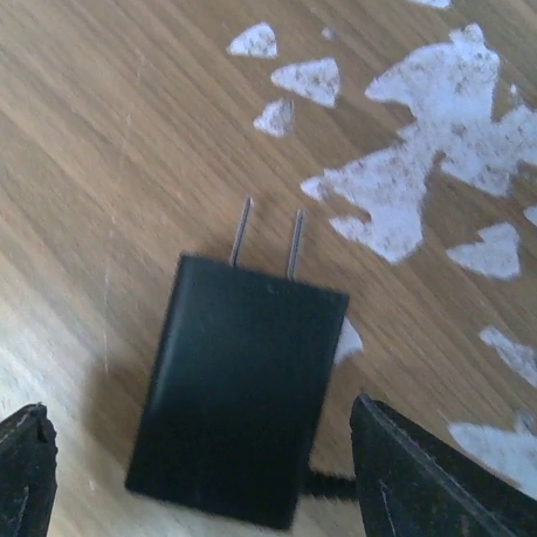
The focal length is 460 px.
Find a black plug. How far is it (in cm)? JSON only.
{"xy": [248, 346], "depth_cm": 9.5}
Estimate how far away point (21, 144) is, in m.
0.113
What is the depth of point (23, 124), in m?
0.113
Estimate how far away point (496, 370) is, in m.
0.112
